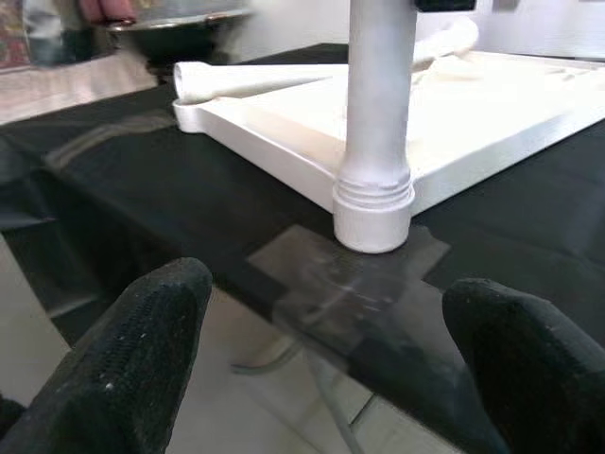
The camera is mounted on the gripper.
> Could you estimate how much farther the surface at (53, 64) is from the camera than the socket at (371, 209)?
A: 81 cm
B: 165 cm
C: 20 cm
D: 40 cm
A
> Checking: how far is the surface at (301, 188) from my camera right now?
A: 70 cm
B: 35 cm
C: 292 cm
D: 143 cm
B
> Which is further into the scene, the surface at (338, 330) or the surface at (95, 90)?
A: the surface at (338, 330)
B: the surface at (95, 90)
B
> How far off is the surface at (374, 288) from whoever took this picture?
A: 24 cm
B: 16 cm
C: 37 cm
A
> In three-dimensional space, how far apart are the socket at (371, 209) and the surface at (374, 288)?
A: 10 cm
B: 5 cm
B
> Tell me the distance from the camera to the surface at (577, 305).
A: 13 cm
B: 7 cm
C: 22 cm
C
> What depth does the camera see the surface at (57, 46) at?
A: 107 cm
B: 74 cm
A
